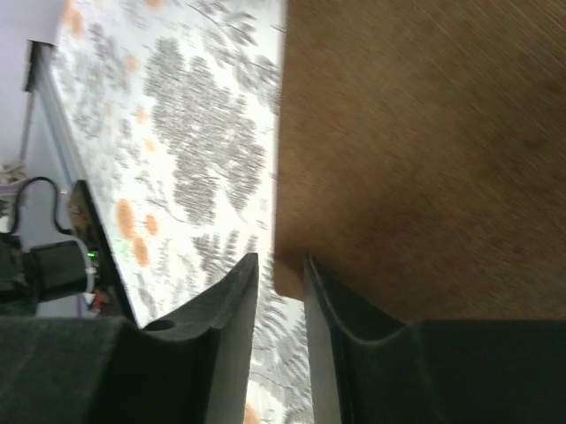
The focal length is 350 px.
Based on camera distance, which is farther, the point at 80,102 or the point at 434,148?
the point at 80,102

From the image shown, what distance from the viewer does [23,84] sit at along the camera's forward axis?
20.14 inches

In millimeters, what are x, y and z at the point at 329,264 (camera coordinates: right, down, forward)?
(19, 21, 147)

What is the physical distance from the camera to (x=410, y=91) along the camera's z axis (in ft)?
0.412

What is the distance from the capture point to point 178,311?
3.38 inches

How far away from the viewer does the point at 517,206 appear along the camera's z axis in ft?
0.363

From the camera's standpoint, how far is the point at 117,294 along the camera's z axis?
367 millimetres

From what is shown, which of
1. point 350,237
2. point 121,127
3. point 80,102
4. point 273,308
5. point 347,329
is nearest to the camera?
point 347,329

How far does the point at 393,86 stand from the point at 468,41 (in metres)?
0.027

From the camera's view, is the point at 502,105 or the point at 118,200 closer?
the point at 502,105

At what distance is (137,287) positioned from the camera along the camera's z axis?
0.342 metres

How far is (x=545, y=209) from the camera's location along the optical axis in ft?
0.348

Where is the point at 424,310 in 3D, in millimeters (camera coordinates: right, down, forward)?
(53, 35, 128)

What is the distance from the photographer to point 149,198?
0.301 metres

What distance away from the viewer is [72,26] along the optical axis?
38.1cm

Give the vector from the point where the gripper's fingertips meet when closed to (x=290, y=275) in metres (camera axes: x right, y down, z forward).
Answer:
(0.005, 0.008, 0.010)

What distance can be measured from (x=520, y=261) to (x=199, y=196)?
19.5 cm

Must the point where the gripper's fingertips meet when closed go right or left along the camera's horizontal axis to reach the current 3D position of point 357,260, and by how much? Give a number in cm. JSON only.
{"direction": "right", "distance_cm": 3.1}

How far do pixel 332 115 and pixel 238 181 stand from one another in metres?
0.091

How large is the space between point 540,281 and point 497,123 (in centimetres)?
5.2

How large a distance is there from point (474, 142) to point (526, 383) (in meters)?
0.103

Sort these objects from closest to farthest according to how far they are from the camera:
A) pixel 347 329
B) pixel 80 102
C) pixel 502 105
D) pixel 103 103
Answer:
pixel 347 329 < pixel 502 105 < pixel 103 103 < pixel 80 102

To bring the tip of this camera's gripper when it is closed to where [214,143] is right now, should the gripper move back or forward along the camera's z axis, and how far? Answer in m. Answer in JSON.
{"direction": "forward", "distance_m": 0.080}

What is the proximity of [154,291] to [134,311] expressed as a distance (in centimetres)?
5.8

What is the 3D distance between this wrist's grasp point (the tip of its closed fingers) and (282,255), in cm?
1.0

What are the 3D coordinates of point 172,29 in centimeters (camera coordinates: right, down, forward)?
(-8.0, -13.4, 24.7)

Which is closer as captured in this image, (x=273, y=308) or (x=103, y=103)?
(x=273, y=308)
